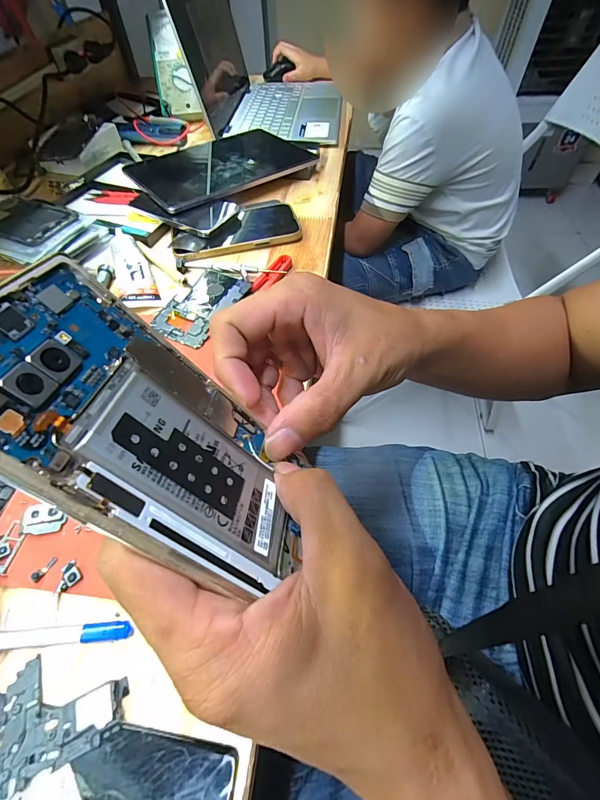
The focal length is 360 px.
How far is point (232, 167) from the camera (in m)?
0.537
